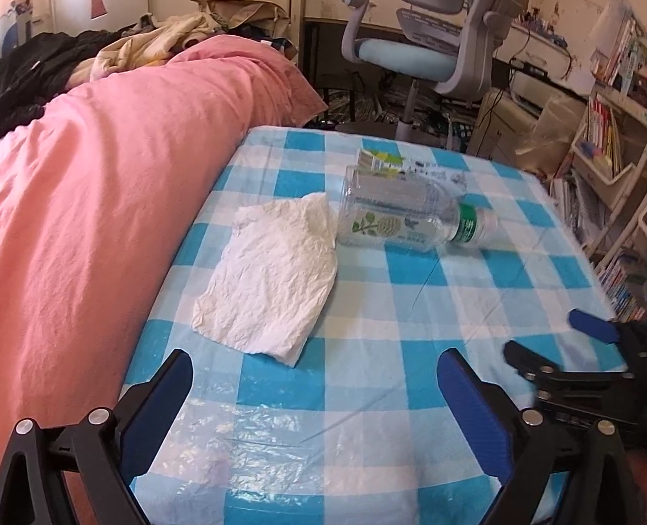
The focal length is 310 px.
1. Estimate the distance that separates the blue-checked tablecloth at (x=365, y=391) and the office chair at (x=435, y=48).
[1] 0.793 meters
[2] 1.320 meters
[1]
2. Figure out the depth difference between the small drink carton at (x=385, y=160) and the closer blue-checked tablecloth at (x=365, y=391)
[1] 0.013 meters
[2] 0.028 meters
[3] 0.061 meters
[4] 0.133 meters
[4]
3. Which is the more faraway one, the crumpled white tissue at (x=268, y=282) or the office chair at (x=435, y=48)?
[1] the office chair
[2] the crumpled white tissue
[1]
4. Give me the range from the camera to the spot at pixel (x=479, y=470).
[1] 0.714 meters
[2] 0.425 meters
[3] 0.252 meters
[4] 0.150 meters
[4]
